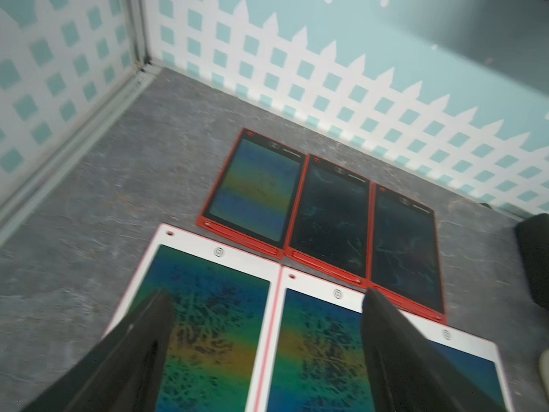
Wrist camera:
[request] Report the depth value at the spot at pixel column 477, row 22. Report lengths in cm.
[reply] around 39.0 centimeters
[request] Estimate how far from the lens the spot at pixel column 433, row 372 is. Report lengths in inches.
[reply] around 2.5 inches
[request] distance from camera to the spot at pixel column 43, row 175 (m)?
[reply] around 0.375 meters
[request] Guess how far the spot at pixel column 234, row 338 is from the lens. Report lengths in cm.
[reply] around 32.2 centimeters
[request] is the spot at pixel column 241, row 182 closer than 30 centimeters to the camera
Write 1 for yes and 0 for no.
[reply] 0
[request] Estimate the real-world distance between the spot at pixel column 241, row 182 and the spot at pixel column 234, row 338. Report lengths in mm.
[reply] around 265 millimeters
